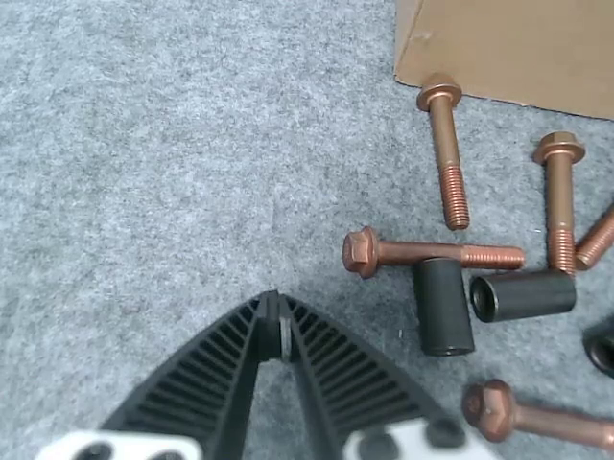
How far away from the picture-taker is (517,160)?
20.8 cm

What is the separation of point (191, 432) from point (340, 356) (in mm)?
38

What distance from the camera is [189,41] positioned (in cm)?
22.1

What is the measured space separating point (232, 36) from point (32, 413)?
18.9cm

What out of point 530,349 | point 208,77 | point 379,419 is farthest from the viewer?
point 208,77

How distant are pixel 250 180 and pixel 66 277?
8.1 centimetres

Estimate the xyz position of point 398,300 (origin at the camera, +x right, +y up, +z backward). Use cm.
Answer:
(3.7, -2.8, -17.3)

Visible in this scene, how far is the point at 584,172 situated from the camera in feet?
0.683

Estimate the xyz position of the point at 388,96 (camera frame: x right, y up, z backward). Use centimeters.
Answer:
(4.2, 6.7, -21.8)

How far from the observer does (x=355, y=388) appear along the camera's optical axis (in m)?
0.091

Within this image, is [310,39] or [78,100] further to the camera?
[310,39]

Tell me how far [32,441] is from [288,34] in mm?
211

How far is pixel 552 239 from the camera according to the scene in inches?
7.27

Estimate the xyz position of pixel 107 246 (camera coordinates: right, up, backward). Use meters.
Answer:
(-0.078, -0.006, -0.171)

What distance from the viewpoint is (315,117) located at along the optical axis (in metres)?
0.208

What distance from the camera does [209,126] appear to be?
7.86 inches

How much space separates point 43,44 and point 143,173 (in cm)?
9.2

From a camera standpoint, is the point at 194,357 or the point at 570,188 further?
the point at 570,188

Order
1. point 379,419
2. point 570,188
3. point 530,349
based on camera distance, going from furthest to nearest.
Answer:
point 570,188 → point 530,349 → point 379,419

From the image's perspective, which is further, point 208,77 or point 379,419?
point 208,77

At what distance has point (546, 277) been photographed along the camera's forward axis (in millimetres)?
166

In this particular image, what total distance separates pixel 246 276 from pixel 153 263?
0.037 meters

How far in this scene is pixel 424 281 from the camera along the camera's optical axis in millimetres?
164
